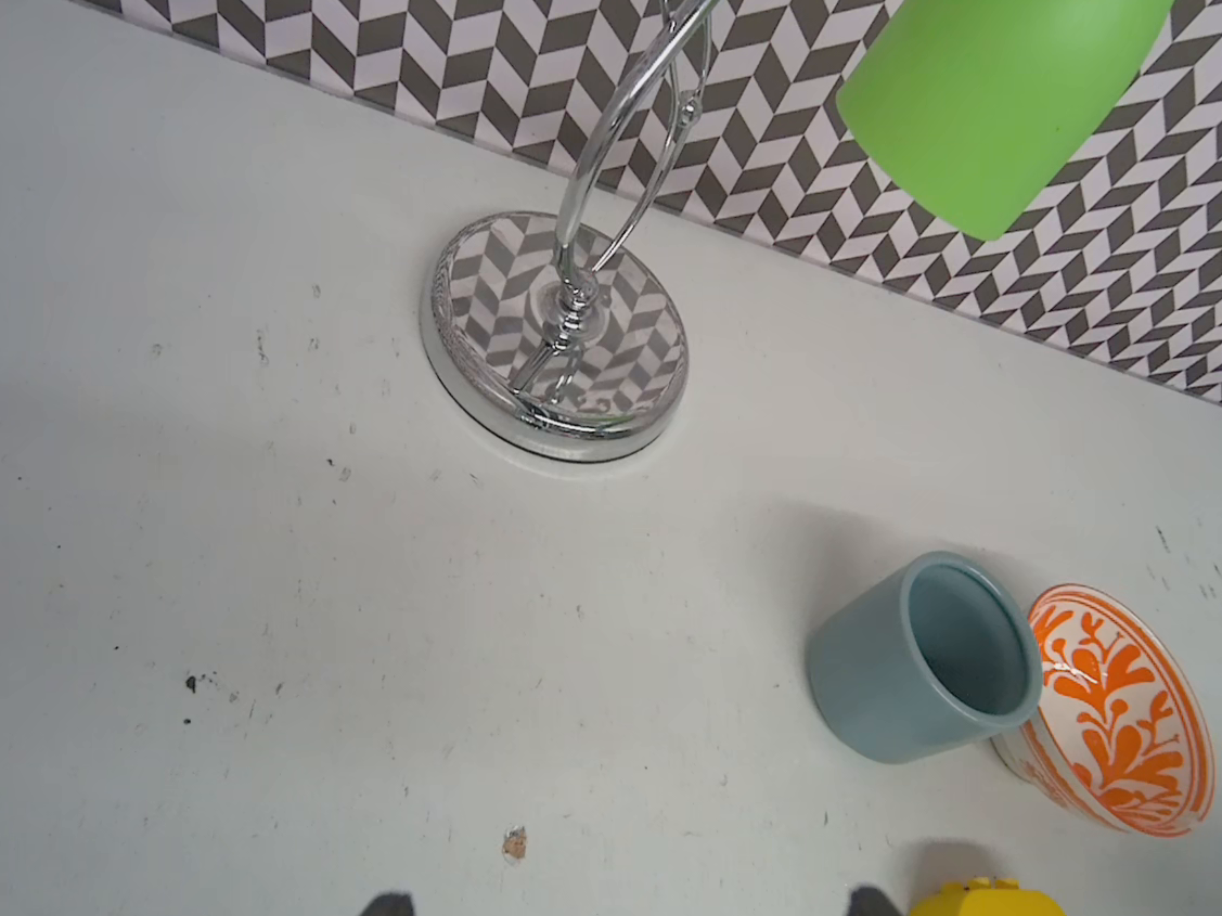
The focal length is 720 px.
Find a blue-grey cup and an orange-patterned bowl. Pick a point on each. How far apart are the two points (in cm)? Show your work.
Blue-grey cup: pixel (923, 666), depth ≈ 29.8 cm
Orange-patterned bowl: pixel (1110, 747), depth ≈ 38.7 cm
Offset in the image plane ≈ 15.1 cm
Depth offset = 38.7 - 29.8 = 8.9 cm
Distance = sqrt(offset in the image plane^2 + depth offset^2) = sqrt(15.1^2 + 8.9^2) = 17.5 cm
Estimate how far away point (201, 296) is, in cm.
33.9
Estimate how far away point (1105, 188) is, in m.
0.509
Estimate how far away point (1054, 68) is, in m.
0.231
